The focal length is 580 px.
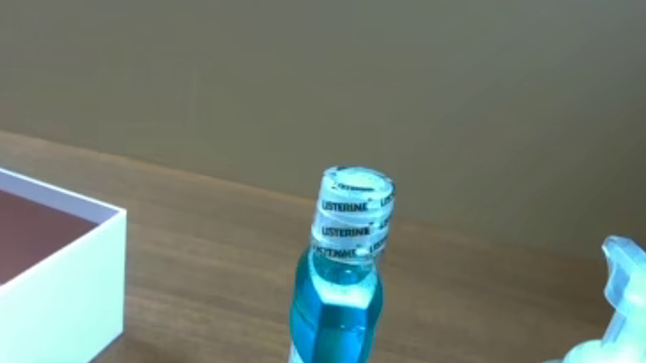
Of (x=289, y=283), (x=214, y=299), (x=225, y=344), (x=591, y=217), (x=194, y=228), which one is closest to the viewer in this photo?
(x=225, y=344)

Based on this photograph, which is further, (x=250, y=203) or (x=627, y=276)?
(x=250, y=203)

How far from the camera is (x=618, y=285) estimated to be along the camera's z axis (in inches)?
8.76

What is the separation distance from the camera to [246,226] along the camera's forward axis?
1.827 feet

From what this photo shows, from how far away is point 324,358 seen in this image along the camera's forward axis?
232 mm

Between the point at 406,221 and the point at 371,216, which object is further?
the point at 406,221

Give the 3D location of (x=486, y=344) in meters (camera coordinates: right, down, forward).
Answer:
(0.129, 0.129, 0.448)

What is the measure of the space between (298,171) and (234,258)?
0.168 meters

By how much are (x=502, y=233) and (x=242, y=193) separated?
0.287 m

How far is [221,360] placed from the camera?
14.85 inches

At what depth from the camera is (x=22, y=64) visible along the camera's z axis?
2.080 feet

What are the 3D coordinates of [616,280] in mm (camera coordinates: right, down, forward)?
(116, 39, 226)

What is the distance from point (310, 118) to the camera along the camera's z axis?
2.013 ft

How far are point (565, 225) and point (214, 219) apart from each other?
370 millimetres

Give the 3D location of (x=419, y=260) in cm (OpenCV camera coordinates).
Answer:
(9.3, 7.7, 55.7)

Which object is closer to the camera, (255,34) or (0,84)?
(255,34)

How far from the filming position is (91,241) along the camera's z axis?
0.322m

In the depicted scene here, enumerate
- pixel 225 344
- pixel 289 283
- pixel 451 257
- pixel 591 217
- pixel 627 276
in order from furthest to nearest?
pixel 591 217, pixel 451 257, pixel 289 283, pixel 225 344, pixel 627 276

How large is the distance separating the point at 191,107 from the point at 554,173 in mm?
388

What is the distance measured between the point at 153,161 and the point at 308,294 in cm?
46.2

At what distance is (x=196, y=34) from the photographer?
59.7 cm

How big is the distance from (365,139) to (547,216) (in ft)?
0.692

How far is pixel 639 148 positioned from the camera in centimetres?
57.7
